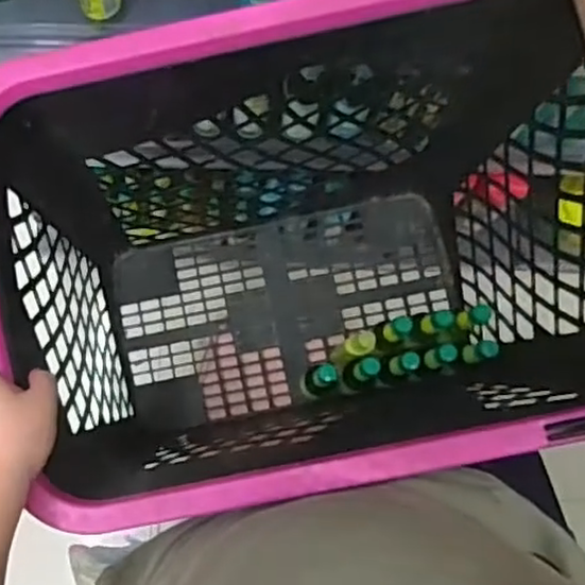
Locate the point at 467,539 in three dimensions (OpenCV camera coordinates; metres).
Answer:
(0.104, 0.153, 0.452)

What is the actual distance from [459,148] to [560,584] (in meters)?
0.652

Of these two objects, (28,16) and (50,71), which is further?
(28,16)

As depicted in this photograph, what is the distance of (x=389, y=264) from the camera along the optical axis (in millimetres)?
1020

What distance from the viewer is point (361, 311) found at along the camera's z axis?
0.996 m

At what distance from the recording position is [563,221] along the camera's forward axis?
744 millimetres

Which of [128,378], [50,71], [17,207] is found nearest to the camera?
[50,71]

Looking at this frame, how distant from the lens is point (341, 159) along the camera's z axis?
0.846 m

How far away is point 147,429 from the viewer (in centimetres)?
93.7

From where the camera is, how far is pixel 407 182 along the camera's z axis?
39.55 inches

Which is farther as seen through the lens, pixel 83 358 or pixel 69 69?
pixel 83 358

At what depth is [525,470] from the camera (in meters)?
0.750

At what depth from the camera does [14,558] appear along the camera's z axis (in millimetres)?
916

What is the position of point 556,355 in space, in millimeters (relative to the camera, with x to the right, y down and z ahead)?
(259, 66, 770)

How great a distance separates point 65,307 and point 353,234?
0.439m

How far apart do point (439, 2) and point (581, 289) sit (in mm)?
306

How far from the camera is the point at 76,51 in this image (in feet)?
1.878

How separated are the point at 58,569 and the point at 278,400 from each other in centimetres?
39.4

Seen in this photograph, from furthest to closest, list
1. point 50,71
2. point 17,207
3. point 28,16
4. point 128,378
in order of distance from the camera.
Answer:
point 128,378 > point 28,16 > point 17,207 > point 50,71

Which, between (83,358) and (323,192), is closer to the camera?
(83,358)

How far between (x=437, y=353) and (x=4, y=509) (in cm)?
50.3

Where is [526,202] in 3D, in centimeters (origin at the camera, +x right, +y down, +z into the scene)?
(23.7, -9.1, 80.6)

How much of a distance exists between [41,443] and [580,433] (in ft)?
1.279
